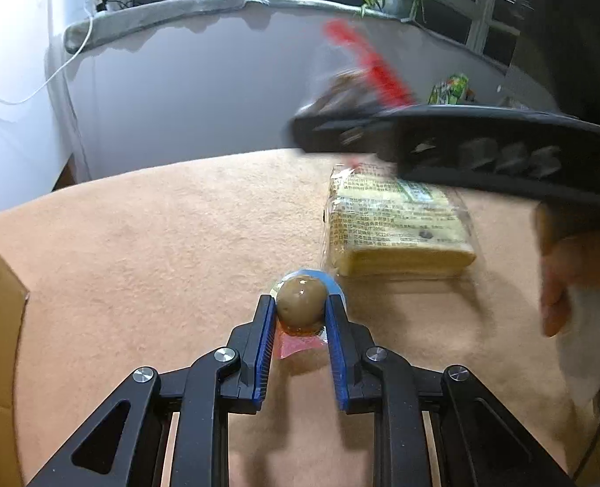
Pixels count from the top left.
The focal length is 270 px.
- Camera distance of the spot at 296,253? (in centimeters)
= 19.1
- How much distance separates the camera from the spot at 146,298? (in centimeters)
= 15.1
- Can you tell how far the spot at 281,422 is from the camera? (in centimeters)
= 11.5
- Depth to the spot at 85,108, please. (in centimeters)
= 44.2
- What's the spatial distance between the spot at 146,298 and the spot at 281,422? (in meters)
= 0.110
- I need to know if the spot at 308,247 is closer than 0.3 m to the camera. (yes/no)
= Yes.
